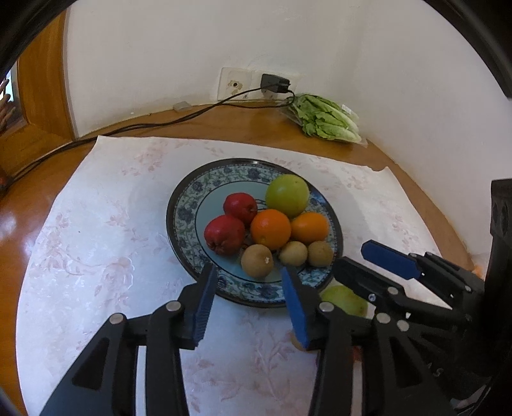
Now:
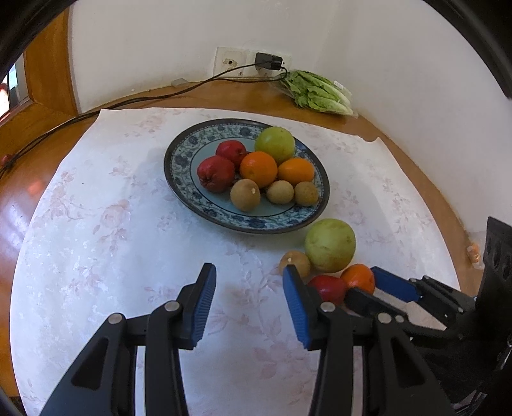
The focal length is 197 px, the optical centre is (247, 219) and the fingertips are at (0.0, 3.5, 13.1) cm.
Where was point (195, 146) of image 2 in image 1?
[199, 194]
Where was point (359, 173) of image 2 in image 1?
[369, 213]
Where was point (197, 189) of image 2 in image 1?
[204, 251]
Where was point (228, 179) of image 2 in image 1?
[238, 244]
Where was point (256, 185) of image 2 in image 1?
[269, 251]
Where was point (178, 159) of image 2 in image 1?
[182, 212]
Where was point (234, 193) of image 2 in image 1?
[245, 262]
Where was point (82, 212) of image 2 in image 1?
[81, 267]
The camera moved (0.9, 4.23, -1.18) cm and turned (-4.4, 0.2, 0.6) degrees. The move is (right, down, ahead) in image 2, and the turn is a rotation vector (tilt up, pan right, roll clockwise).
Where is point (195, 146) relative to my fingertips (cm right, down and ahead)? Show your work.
Match in image 1: (199, 194)
Lens distortion: too large to triangulate
Depth by eye: about 20.8 cm
Right of the camera: about -5.9 cm
Down from the camera: about -8.3 cm
Offset = (right, down, depth) - fingertips = (-5.9, -8.3, 20.8) - (0.0, 3.5, 13.1) = (-5.9, -11.8, 7.7) cm
Would the fingertips close on that exact spot? no
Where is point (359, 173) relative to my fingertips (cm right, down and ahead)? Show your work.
Match in image 1: (369, 213)
Lens distortion: too large to triangulate
Depth by eye: about 26.6 cm
Right of the camera: about 17.5 cm
Down from the camera: about -7.1 cm
Offset = (right, down, depth) - fingertips = (17.5, -7.1, 26.6) - (0.0, 3.5, 13.1) = (17.5, -10.6, 13.5) cm
Would the fingertips close on that exact spot? no
